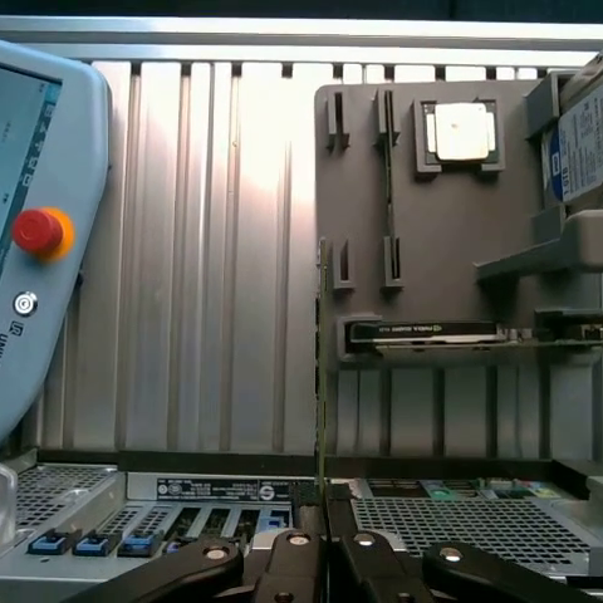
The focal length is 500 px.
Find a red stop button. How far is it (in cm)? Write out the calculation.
Pixel: (38, 233)
Endpoints: (28, 252), (48, 211)
Apparent size = sqrt((48 - 28)^2 + (252 - 211)^2) = 46 px
Physical size: about 2.9 cm
Distance from the camera = focal length * physical size / apparent size = 500 * 2.9 / 46 = 31.5 cm
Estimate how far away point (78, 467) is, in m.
0.36
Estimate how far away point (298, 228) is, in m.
0.38
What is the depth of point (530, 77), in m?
0.38
